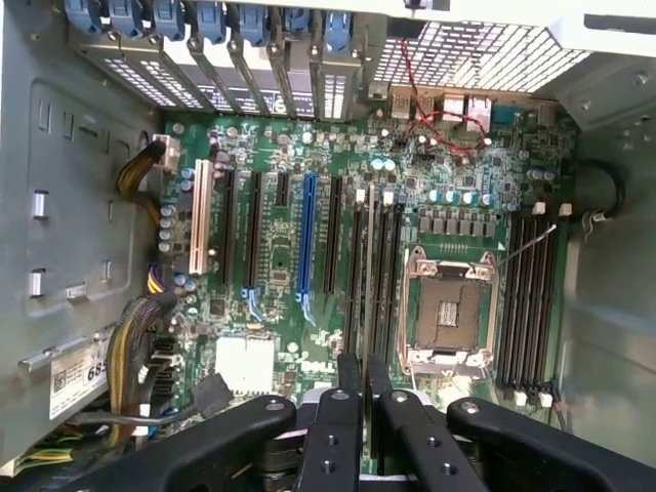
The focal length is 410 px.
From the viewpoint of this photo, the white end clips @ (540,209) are 11.6 inches away.
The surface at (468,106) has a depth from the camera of 11.1 inches.
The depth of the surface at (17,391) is 7.4 inches.
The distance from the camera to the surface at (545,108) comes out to 11.3 inches.
